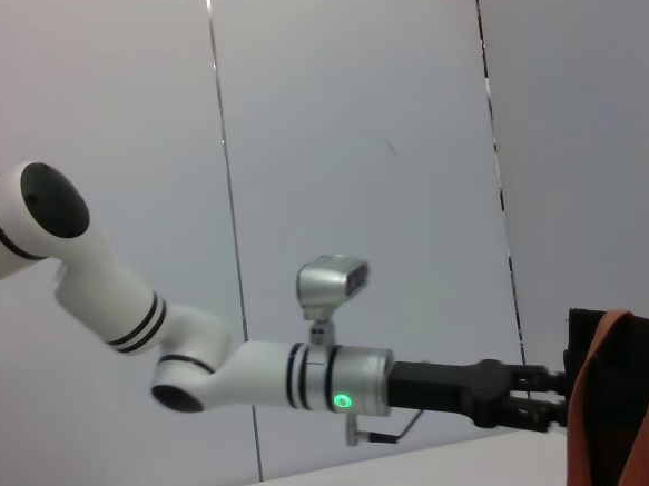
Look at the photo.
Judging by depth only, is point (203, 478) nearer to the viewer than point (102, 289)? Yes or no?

No

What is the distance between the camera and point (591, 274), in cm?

It's 85.2 cm away.

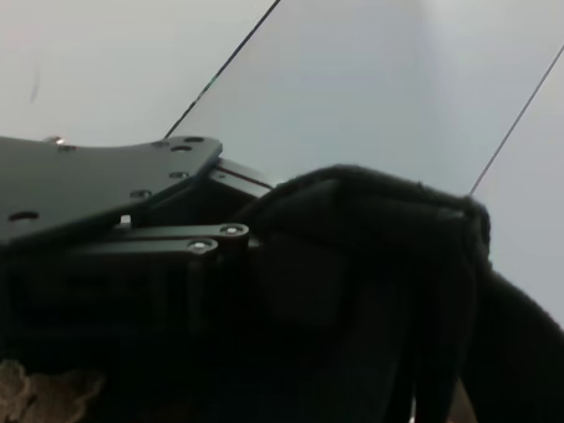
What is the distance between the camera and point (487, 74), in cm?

It's 78.4 cm away.

